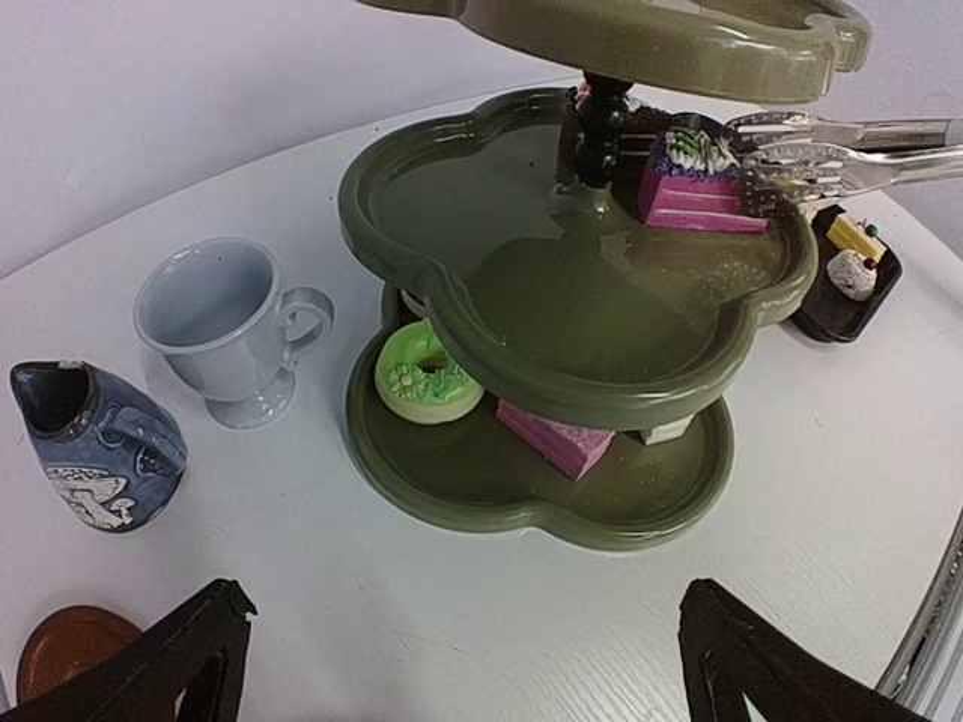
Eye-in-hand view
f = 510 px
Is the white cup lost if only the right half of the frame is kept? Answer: Yes.
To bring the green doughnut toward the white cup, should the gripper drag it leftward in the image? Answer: Yes.
